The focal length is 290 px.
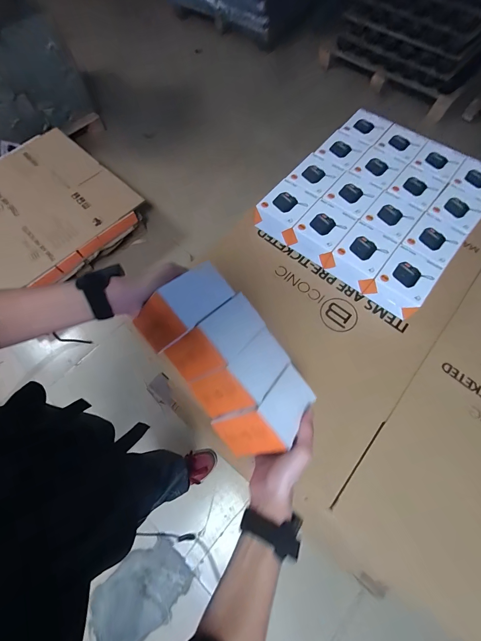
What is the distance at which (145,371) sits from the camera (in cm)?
128.6

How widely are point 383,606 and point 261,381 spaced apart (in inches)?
44.98

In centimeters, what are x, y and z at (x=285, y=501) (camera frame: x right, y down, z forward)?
(5.0, 20.1, 31.9)

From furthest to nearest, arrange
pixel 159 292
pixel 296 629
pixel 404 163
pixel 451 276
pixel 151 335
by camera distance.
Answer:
pixel 296 629 > pixel 404 163 > pixel 451 276 > pixel 151 335 > pixel 159 292

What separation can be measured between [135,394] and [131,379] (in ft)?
0.235

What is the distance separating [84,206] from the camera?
1415 mm

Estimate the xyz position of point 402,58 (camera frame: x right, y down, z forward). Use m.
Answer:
(0.989, -1.602, 1.749)

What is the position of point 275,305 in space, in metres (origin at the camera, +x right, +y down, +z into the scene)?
(0.078, -0.032, 0.638)

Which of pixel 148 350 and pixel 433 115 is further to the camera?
pixel 433 115

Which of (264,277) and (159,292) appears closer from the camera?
(159,292)

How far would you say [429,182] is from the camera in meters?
0.647

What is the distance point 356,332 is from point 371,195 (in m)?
0.309

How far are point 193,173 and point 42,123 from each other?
85.8cm

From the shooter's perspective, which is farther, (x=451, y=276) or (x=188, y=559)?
(x=188, y=559)

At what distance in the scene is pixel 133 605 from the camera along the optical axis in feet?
3.284

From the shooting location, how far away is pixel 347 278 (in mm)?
621

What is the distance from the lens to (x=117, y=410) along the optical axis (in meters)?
1.239

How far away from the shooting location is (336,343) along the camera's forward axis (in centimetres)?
61.4

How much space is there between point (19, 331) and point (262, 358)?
291 mm

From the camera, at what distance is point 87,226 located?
1345 millimetres

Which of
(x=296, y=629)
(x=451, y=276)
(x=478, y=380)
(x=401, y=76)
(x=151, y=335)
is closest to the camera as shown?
(x=151, y=335)

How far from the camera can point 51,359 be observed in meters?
1.321

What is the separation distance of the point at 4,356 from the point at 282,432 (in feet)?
5.031
